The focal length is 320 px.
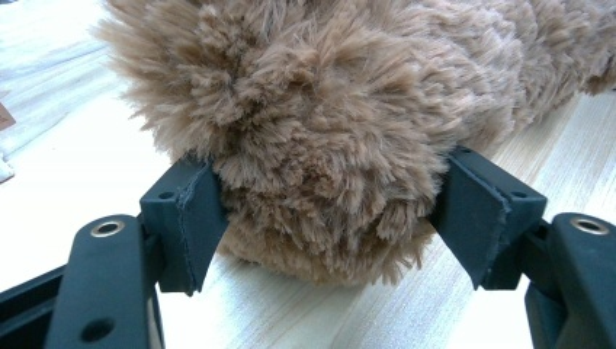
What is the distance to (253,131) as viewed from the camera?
0.089 m

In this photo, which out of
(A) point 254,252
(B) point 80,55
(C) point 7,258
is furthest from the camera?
(B) point 80,55

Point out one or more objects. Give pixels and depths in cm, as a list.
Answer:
- fur (327, 131): 8.4 cm

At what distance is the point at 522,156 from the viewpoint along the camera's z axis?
0.199 m

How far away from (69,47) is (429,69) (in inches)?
13.11

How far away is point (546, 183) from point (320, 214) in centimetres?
16.7

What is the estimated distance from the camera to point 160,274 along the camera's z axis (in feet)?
0.256

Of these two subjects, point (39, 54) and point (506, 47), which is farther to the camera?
point (39, 54)

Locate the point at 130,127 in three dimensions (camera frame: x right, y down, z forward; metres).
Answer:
(-0.124, -0.033, 0.218)

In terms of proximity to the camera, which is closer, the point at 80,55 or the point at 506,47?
the point at 506,47

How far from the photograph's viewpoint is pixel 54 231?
0.543 feet

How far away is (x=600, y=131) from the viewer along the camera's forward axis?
0.702 feet

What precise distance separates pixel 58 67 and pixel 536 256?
34.3 centimetres

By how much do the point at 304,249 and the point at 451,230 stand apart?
0.045 meters

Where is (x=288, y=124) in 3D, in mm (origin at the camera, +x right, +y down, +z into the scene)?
(-5, -13, 85)

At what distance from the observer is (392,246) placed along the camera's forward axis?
3.97 inches

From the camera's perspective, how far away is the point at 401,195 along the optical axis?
0.297 ft

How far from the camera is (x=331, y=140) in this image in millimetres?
84
